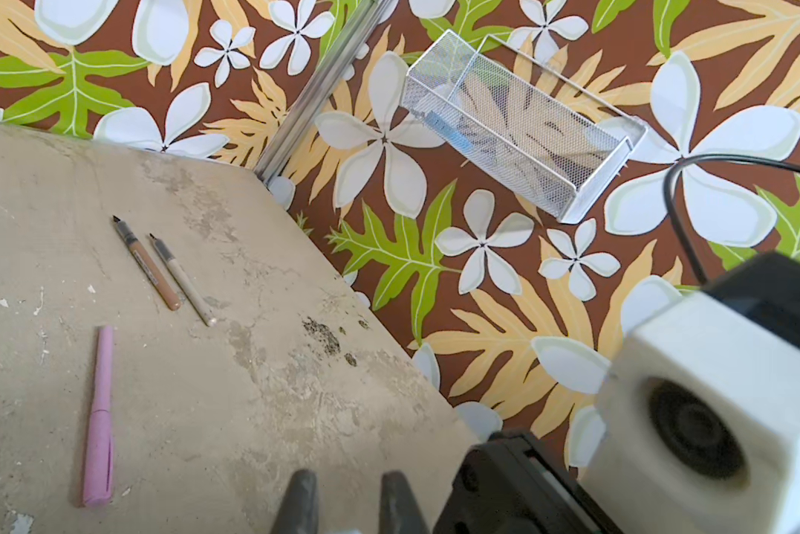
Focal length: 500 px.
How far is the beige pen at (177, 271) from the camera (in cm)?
53.7
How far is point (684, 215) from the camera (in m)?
0.615
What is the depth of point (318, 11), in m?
0.783
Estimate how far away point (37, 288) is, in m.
0.393
